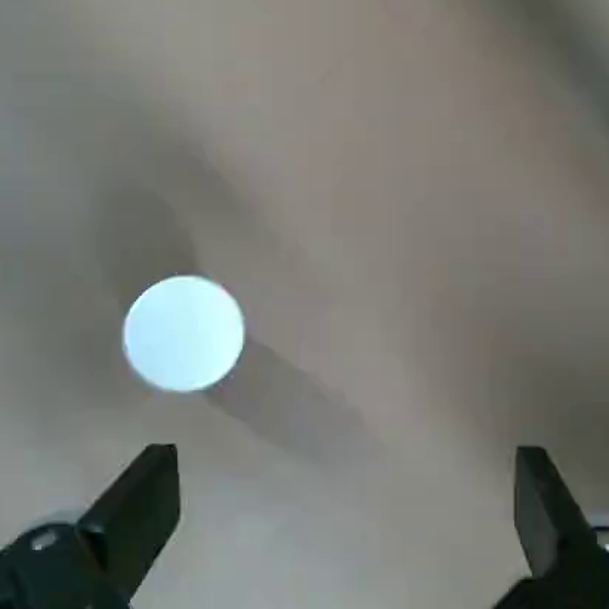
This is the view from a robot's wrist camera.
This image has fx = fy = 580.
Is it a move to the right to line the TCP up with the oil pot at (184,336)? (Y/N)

N

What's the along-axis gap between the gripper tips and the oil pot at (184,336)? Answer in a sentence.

The oil pot at (184,336) lies ahead of the gripper tips, along the gripper axis, by 13.5 centimetres.

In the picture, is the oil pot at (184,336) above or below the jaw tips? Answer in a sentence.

In the picture, the oil pot at (184,336) is above the jaw tips.

